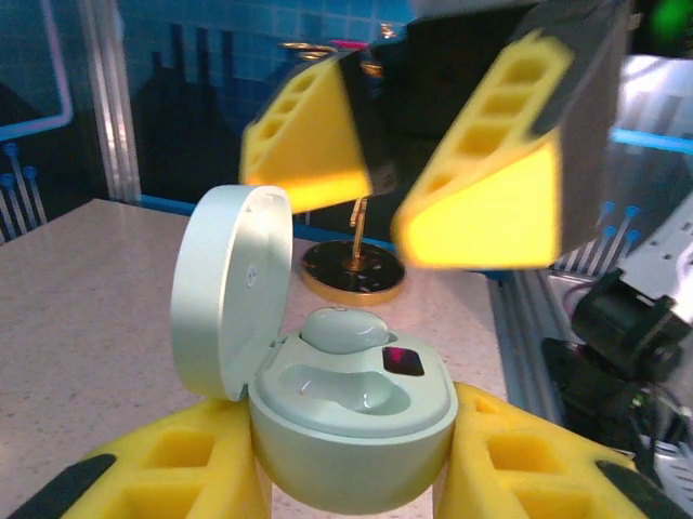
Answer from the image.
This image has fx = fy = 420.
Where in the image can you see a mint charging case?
(357, 434)

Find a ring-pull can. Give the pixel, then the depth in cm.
The camera can't see the ring-pull can from here.

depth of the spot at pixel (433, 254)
10.0 cm

